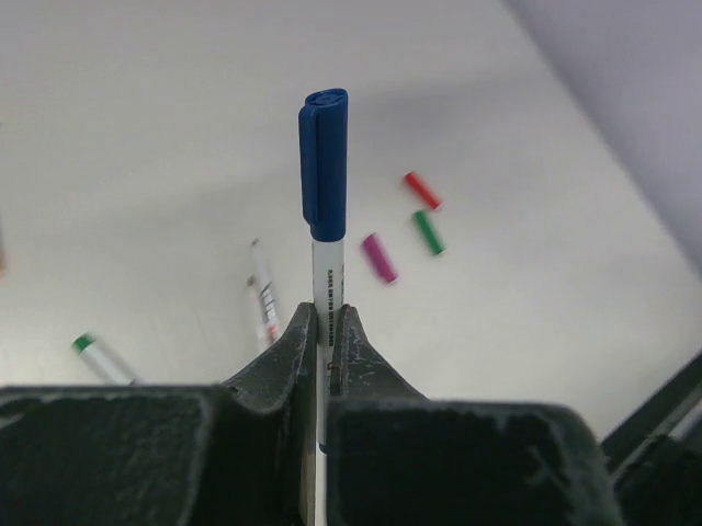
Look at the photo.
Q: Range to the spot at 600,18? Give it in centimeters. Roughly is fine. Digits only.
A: 59
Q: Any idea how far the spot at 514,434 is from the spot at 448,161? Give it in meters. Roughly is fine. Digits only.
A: 0.44
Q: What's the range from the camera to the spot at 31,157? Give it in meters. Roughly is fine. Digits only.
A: 0.28
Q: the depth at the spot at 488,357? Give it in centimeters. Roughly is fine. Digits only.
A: 36
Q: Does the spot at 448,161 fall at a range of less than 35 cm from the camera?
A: Nope
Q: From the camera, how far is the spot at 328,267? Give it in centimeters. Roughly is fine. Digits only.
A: 13
